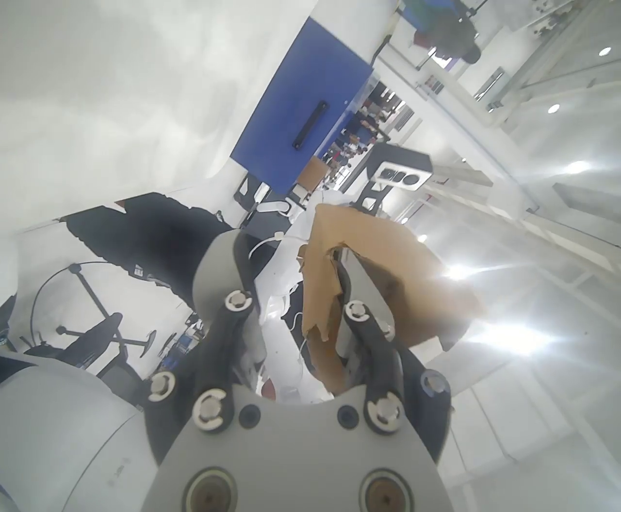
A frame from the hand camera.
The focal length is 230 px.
How much more remote from the camera is the spot at pixel (204,157) than the carton at (388,261), in centimeters? Return JSON.

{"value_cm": 30.2}

Which is at a greater distance from the camera, the spot at pixel (183,29) or the spot at pixel (508,341)? Return JSON.

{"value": "spot at pixel (508,341)"}

How far is the carton at (388,261) from the spot at pixel (84,325), in centimeters? Return JSON.

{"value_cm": 255.9}

Could you check which is nearer to the camera, the spot at pixel (229,391) or the spot at pixel (84,325)? Return JSON.

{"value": "spot at pixel (229,391)"}

I want to know how far the spot at pixel (547,252) is from the camera. Measure in centimeters. Return JSON.

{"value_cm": 429.9}

Report the point-to-point distance between the spot at pixel (204,157) and the spot at pixel (183,29). Measure in centimeters. Return JSON.

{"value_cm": 24.0}

How far into the scene is the spot at pixel (514,367), counting from the camera, in centimeters? Return JSON.

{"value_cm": 395.3}

